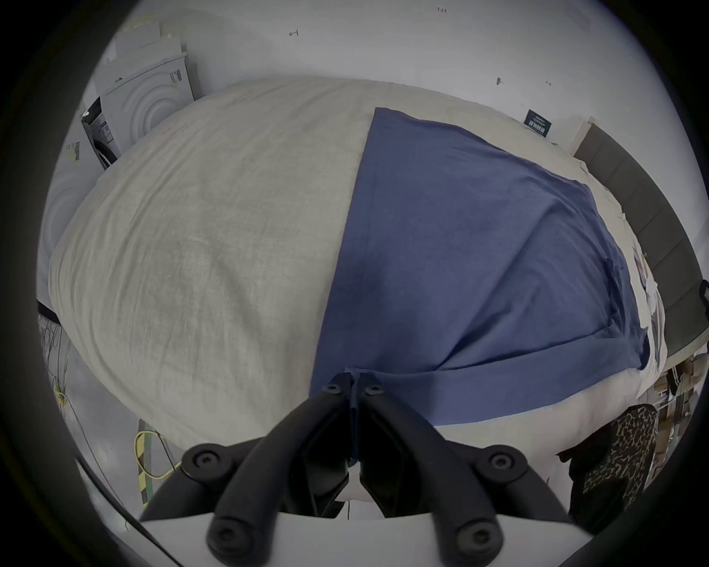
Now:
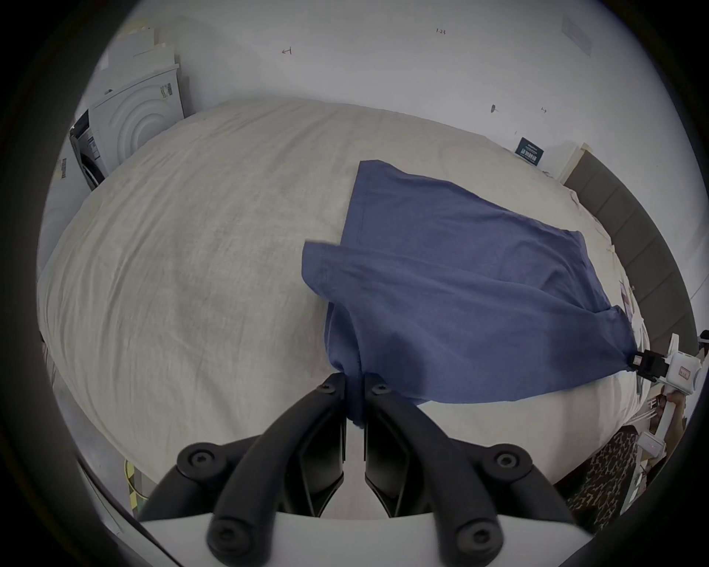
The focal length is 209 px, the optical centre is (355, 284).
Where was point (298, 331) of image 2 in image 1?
[324, 218]
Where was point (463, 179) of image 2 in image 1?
[471, 130]
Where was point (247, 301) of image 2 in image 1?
[274, 199]
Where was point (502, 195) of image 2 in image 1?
[509, 147]
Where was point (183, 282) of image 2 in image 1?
[209, 196]
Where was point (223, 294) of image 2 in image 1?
[249, 198]
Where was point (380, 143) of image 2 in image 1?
[391, 102]
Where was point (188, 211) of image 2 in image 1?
[214, 151]
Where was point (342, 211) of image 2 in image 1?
[360, 141]
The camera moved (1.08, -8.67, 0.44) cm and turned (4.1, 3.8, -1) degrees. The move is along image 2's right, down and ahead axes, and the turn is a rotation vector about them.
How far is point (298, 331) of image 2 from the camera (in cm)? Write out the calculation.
Match in image 1: (324, 218)
Lens distortion: small
Without the rotation = (324, 218) rotated by (-4.1, -3.8, 1) degrees = (311, 233)
Parallax in y = 233 - 331 = -98 px
Pixels from centre = 233 - 284 = -51 px
Depth = (focal length · move down - pixels from centre · move ahead) / parallax = (209 · (-8.67) - (-51) · 0.44) / (-98) = (-1812.03 - (-22.44)) / (-98) = -1789.59 / (-98) = 18.3 cm
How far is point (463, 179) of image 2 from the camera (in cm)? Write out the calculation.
Match in image 1: (471, 130)
Lens distortion: too large to triangulate
Depth ≈ 35.9 cm
